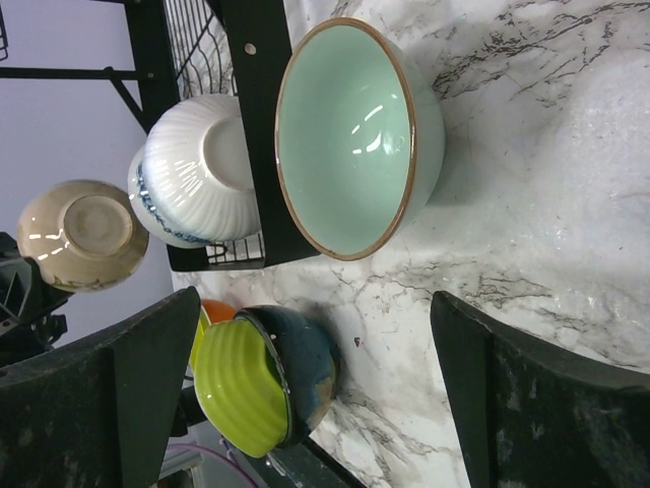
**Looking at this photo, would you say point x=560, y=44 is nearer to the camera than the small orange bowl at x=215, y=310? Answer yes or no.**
Yes.

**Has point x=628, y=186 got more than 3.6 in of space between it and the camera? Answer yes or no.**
Yes.

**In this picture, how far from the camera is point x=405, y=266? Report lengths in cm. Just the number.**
26.6

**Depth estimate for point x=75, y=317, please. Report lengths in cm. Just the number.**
80.8

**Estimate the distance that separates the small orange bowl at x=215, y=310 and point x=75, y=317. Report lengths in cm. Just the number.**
49.1

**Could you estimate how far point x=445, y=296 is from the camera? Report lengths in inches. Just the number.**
5.3

